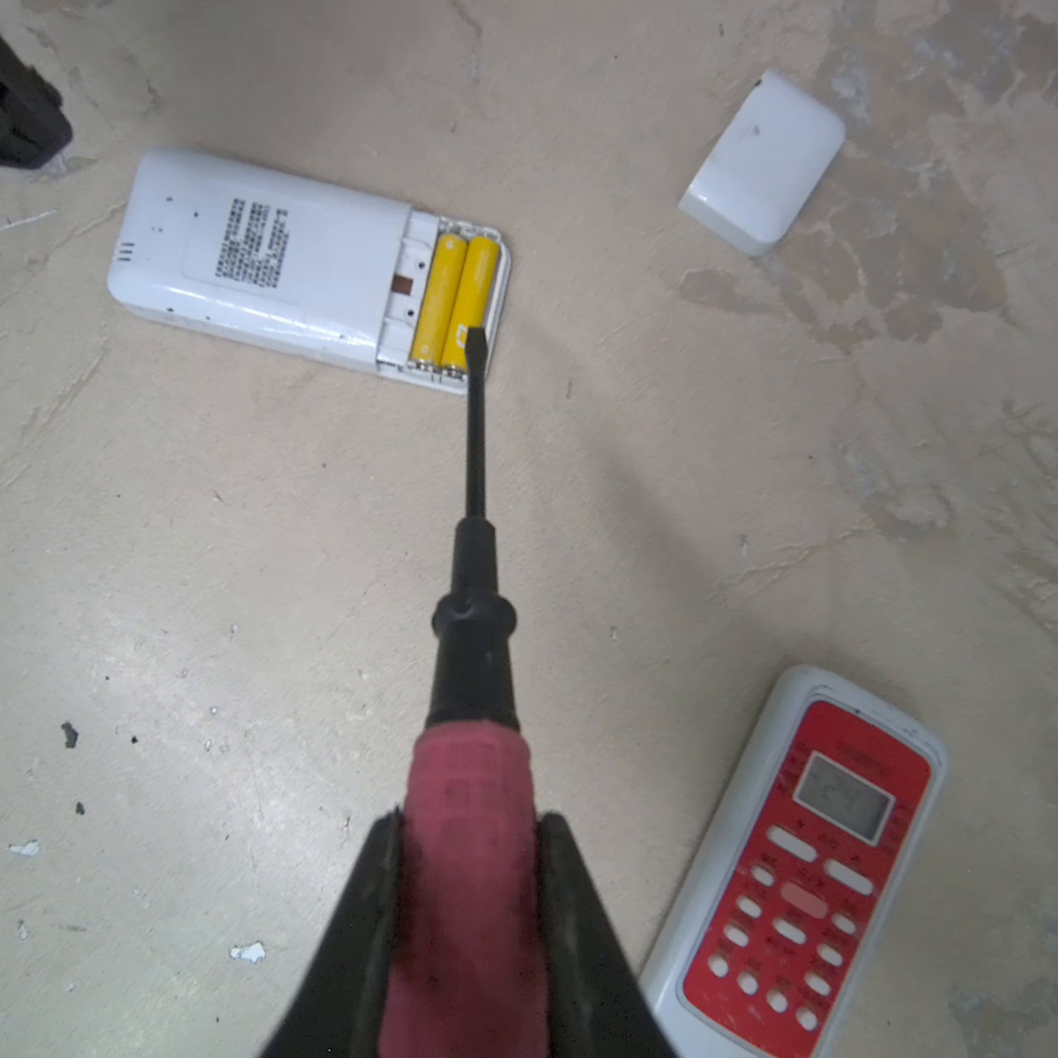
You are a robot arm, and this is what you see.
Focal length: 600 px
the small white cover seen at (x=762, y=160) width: 0.036 m
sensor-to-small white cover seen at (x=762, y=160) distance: 0.205 m
